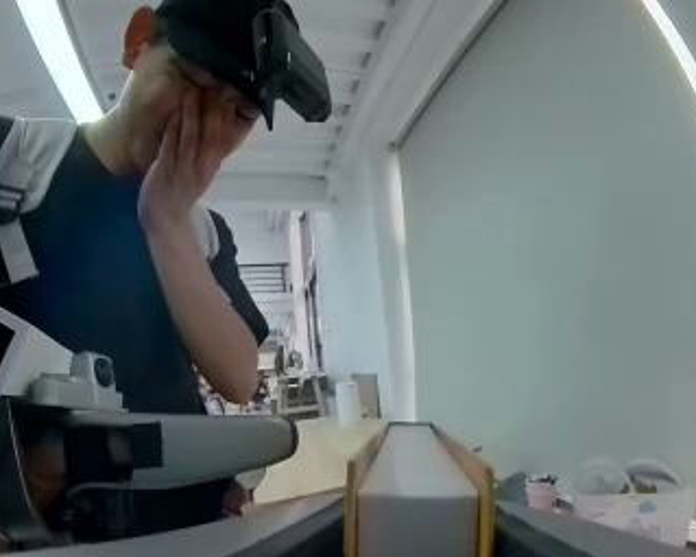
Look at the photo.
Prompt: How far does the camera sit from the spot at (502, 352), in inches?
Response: I'd estimate 49.7 inches.

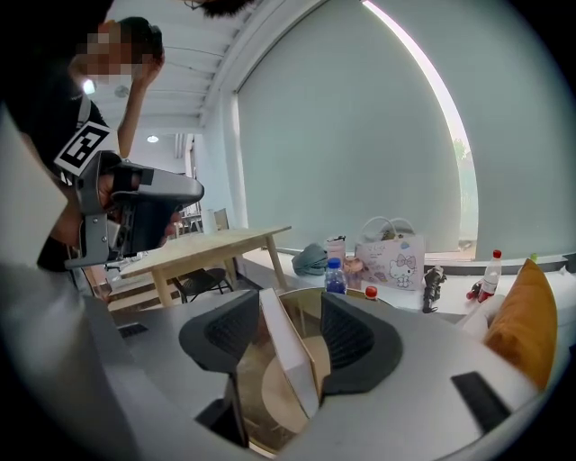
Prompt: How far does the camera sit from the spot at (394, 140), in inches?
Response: I'd estimate 19.4 inches.

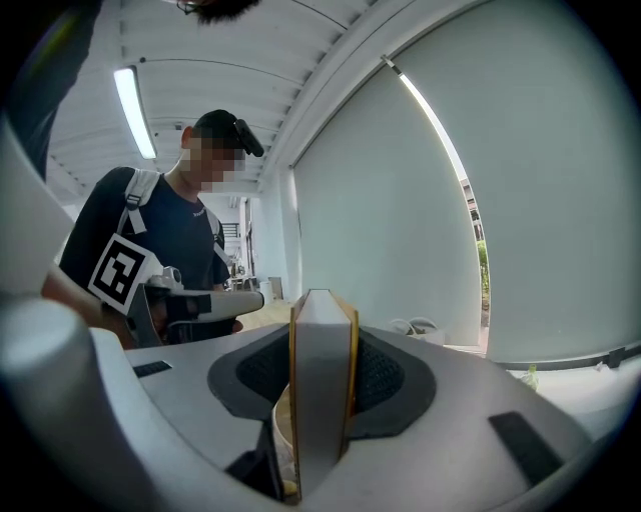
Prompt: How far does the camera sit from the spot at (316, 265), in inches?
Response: I'd estimate 65.6 inches.

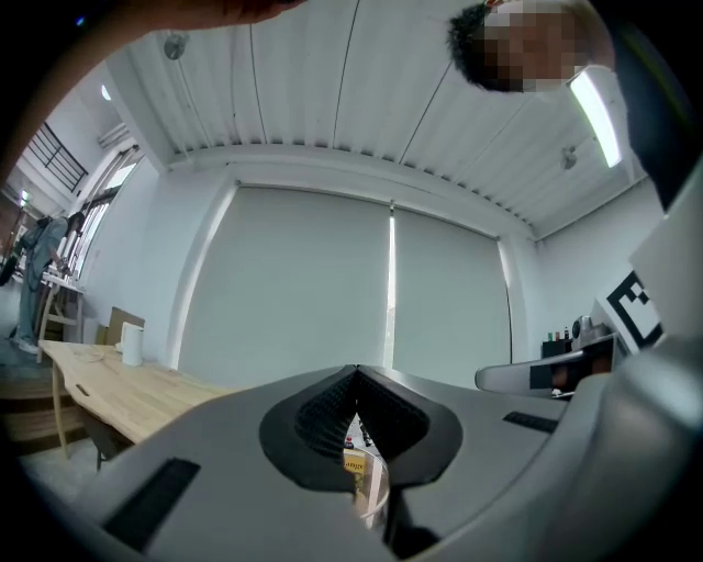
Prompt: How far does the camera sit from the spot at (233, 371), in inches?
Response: I'd estimate 40.8 inches.

